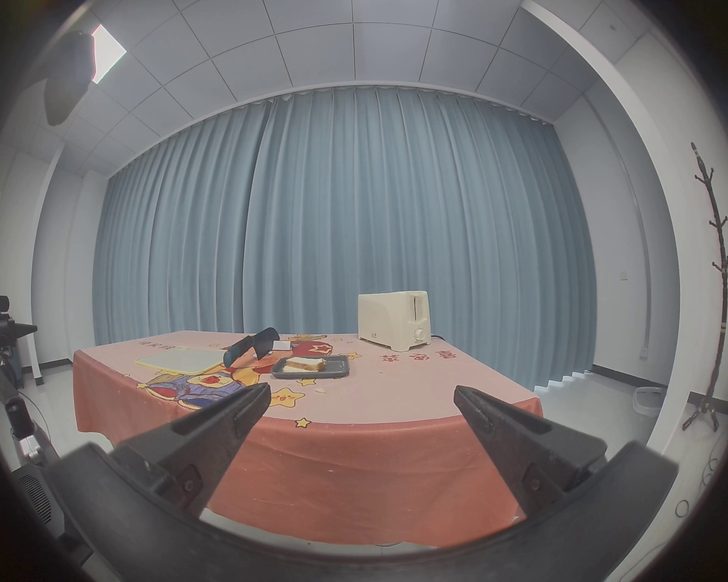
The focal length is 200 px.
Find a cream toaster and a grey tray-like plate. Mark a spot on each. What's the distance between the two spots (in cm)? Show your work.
Cream toaster: at (394, 319), depth ≈ 51.4 cm
Grey tray-like plate: at (338, 369), depth ≈ 38.4 cm
Gap in the image plane ≈ 15.8 cm
Depth gap = 51.4 - 38.4 = 13.0 cm
Straight-line distance = sqrt(gap in the image plane^2 + depth gap^2) = sqrt(15.8^2 + 13.0^2) = 20.5 cm
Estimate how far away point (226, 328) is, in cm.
124.7
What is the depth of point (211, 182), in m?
1.279
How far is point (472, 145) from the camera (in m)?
1.240
